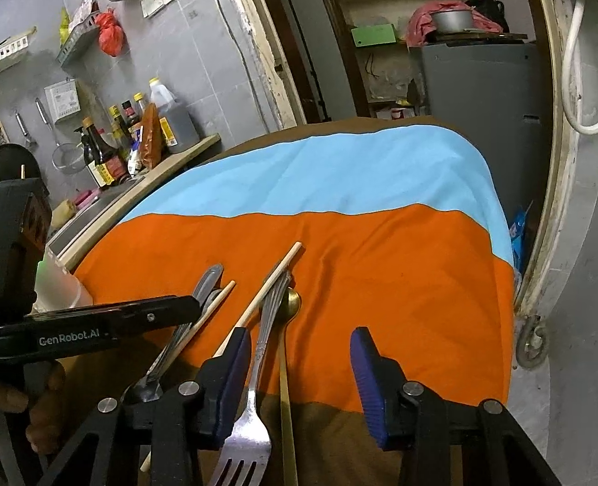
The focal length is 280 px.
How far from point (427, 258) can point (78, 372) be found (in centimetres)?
29.9

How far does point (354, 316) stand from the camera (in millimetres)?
158

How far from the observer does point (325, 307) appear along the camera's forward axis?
0.170 metres

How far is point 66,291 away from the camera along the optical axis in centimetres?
22.6

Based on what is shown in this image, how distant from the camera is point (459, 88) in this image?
0.716 metres

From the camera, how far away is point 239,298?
0.637 feet

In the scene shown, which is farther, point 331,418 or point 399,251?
point 399,251

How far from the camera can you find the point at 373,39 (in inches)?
51.39

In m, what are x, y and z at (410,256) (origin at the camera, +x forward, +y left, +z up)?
(0.178, -0.075, -0.008)

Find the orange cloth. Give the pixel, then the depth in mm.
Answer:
[386, 285], 167 mm

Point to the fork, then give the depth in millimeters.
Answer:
[246,422], 114 millimeters

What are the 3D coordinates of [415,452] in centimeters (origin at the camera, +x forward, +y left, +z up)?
(4.9, -2.8, -4.9)

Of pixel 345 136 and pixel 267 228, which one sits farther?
pixel 345 136

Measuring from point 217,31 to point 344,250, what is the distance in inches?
27.74

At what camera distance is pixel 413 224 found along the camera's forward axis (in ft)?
0.647

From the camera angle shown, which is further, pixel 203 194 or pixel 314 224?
pixel 203 194

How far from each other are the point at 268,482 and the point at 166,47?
949 mm

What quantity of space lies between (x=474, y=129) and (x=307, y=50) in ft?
4.168

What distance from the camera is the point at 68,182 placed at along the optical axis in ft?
2.538
